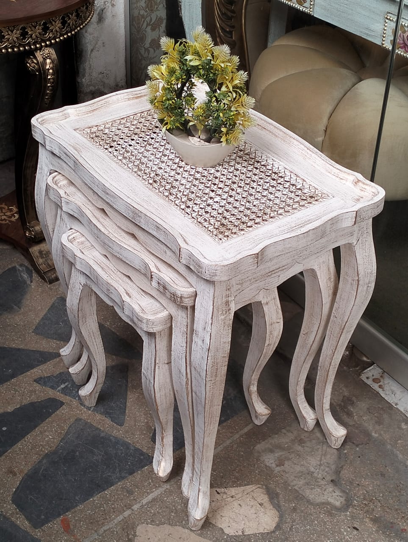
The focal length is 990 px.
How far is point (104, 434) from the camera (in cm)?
194.4
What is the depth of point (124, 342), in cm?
216.9
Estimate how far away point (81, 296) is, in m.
1.770
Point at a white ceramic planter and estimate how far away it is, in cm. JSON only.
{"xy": [198, 151], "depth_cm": 165.2}
